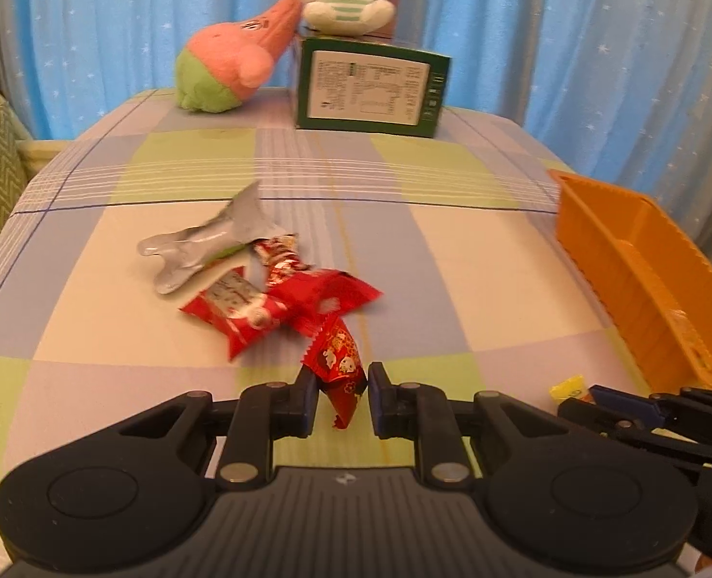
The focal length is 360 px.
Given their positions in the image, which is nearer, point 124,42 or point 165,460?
point 165,460

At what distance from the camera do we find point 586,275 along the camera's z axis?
30.9cm

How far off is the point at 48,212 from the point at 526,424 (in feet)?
1.349

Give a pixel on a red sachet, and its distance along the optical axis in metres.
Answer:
[340, 367], 0.140 metres

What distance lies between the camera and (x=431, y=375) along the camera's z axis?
0.214 metres

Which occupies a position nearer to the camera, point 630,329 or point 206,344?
point 206,344

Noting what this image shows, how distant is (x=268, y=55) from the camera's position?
412 mm

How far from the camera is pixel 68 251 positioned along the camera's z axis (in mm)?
232

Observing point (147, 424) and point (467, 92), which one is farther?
point (467, 92)

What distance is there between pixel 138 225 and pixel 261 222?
0.368ft

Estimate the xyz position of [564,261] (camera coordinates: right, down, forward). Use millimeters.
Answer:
(214, -27, 327)

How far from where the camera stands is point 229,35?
1.319 feet

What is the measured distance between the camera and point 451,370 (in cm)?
21.9

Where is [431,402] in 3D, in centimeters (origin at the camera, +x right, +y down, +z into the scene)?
(2.0, 3.1, 9.3)

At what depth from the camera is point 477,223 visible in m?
0.345

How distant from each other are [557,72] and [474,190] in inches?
23.35

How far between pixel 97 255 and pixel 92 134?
0.996ft

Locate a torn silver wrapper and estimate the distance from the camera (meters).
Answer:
[199,247], 0.235 meters

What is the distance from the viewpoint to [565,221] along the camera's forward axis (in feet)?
1.072
